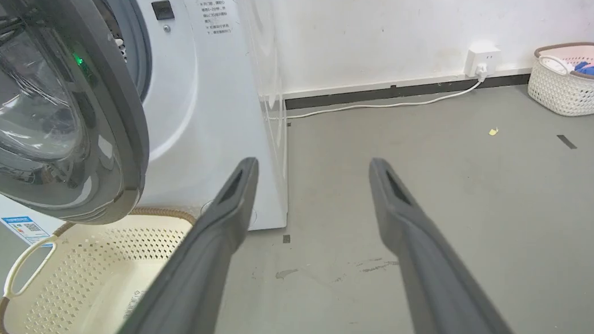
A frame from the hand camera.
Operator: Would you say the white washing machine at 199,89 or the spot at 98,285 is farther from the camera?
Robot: Probably the spot at 98,285.
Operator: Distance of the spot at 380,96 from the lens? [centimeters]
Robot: 100.3 cm from the camera.
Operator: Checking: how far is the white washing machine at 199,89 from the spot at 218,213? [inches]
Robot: That's roughly 14.0 in.
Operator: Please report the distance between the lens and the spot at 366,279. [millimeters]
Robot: It's about 560 mm away.
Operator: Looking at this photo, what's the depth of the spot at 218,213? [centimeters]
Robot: About 8.6 cm from the camera.
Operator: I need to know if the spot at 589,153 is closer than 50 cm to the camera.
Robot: no
